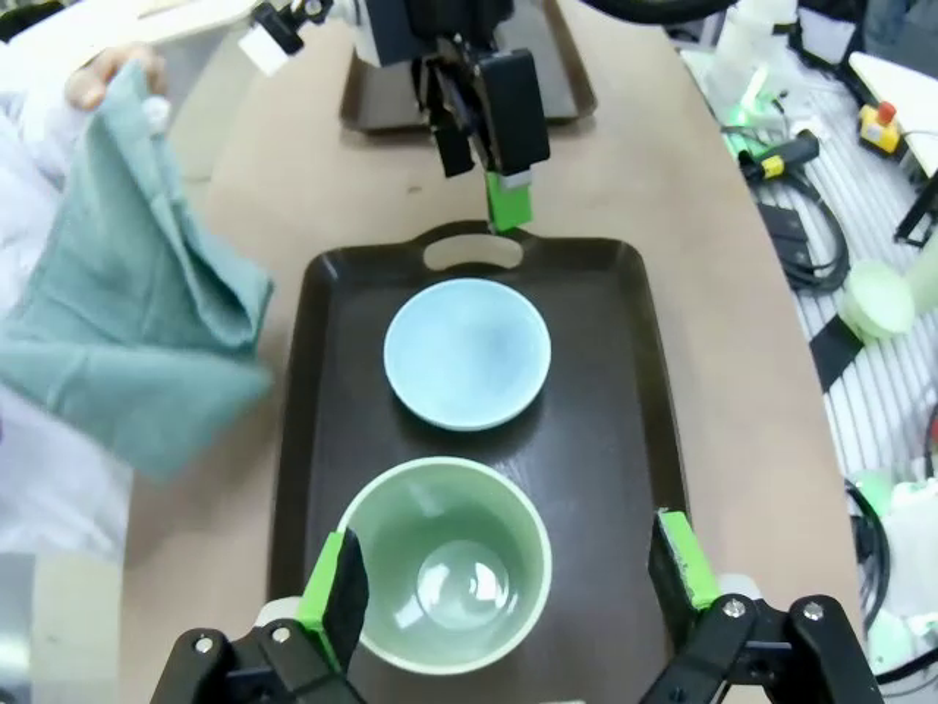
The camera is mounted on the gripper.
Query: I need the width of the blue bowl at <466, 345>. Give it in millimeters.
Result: 113 millimeters
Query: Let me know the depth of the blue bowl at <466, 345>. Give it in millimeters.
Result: 371 millimeters
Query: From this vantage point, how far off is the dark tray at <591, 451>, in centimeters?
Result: 37.9 centimeters
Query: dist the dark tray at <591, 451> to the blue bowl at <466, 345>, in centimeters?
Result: 11.9 centimeters
